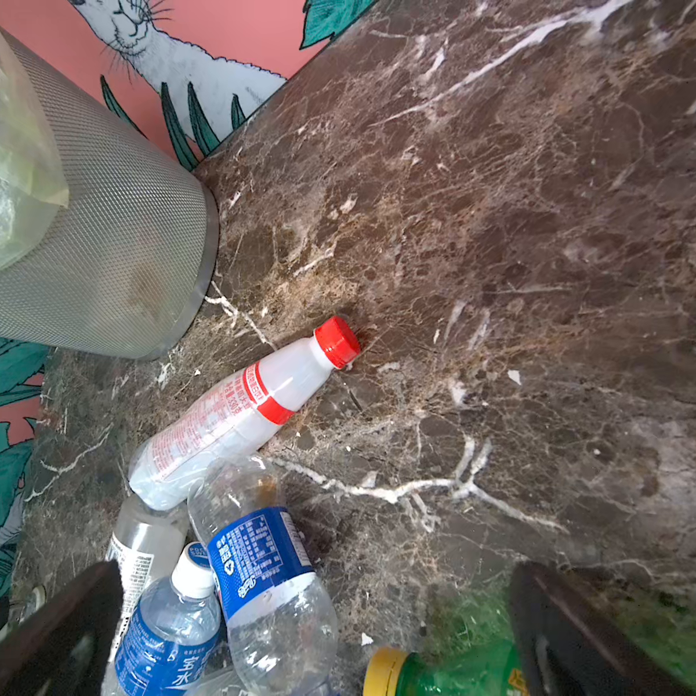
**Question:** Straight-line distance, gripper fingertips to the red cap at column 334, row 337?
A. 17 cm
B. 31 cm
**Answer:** A

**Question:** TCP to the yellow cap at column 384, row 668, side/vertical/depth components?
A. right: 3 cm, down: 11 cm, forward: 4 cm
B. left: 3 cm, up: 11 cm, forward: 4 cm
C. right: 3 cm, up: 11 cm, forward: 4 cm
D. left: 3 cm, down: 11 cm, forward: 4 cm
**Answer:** A

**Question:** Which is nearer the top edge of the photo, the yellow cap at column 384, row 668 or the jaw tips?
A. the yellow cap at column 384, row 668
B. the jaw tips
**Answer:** B

